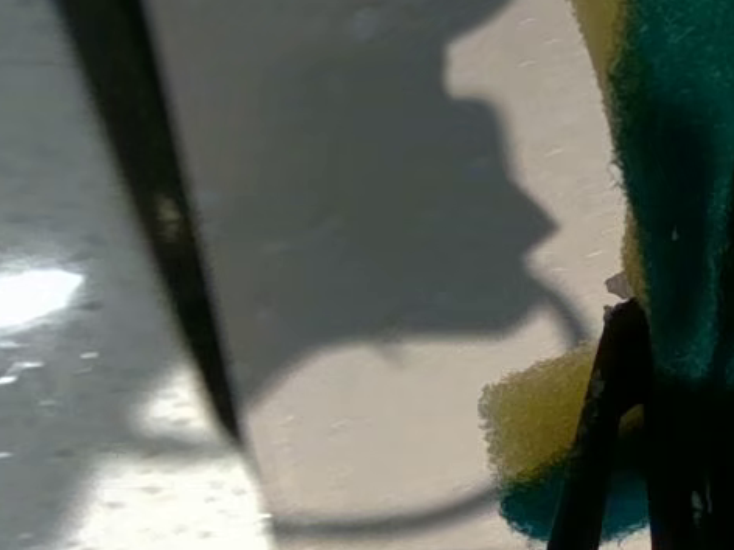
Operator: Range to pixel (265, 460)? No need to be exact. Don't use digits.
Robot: three hundred forty-one millimetres
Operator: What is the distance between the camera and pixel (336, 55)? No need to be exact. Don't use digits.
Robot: three hundred twenty-one millimetres
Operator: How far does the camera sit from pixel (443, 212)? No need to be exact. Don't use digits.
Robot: three hundred thirty-four millimetres
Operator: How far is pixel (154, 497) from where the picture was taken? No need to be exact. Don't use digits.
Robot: three hundred thirty-nine millimetres
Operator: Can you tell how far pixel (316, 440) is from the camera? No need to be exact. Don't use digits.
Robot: three hundred forty-three millimetres
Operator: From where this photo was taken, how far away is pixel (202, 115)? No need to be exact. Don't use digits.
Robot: three hundred twenty millimetres
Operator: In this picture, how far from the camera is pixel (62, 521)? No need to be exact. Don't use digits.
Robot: three hundred thirty-six millimetres
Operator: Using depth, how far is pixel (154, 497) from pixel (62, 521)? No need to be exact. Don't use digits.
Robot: twenty-seven millimetres
